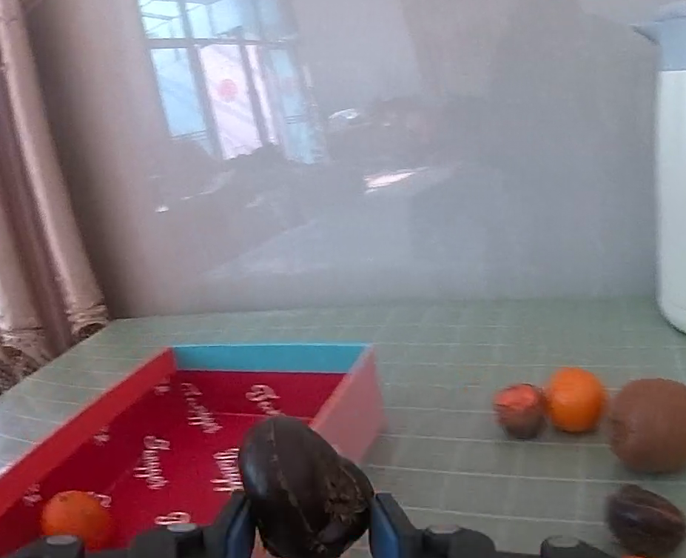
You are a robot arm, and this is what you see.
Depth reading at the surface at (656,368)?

That's 35.5cm.

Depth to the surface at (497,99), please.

50.5cm.

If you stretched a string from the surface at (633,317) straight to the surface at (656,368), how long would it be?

Close to 9.8cm.

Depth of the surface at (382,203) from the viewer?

Around 58.7cm.

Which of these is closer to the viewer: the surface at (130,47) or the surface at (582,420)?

The surface at (582,420) is closer to the camera.

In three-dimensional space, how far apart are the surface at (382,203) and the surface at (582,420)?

approx 34.9cm

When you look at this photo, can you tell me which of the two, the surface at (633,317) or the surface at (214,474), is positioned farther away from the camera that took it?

That would be the surface at (633,317).

